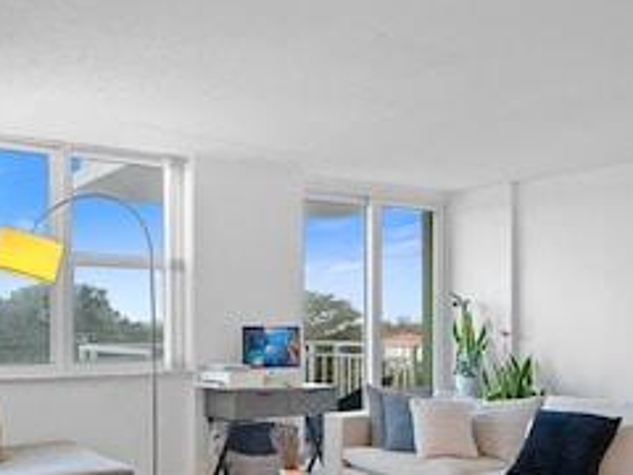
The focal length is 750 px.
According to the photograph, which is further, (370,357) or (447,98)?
(370,357)

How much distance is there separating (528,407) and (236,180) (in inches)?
103

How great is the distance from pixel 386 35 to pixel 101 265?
107 inches

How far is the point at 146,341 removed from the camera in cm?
521

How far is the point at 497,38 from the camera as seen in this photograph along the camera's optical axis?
11.0 feet

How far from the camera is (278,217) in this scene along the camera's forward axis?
19.0 feet

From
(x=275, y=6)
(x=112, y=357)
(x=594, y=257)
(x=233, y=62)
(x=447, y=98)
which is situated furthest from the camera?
(x=594, y=257)

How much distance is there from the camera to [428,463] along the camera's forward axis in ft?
12.8

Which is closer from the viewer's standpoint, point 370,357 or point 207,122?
point 207,122

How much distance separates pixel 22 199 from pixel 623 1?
3.60 metres

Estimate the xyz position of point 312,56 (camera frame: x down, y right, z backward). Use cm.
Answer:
(-79, -4, -349)

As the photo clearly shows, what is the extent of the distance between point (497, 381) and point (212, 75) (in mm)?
3956

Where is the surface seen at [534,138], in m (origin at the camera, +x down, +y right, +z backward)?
(-0.60, 1.37, -5.16)

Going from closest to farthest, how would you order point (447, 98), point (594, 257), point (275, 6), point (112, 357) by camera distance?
1. point (275, 6)
2. point (447, 98)
3. point (112, 357)
4. point (594, 257)

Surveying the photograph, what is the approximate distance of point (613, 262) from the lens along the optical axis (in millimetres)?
5964

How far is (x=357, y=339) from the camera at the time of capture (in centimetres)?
669

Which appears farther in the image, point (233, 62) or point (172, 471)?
point (172, 471)

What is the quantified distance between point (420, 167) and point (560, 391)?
2133 mm

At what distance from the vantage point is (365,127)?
479 centimetres

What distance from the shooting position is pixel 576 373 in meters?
6.13

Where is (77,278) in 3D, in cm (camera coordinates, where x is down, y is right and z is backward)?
(29, -164, -494)

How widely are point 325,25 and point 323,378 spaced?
13.2 feet

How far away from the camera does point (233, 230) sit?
5.54 metres
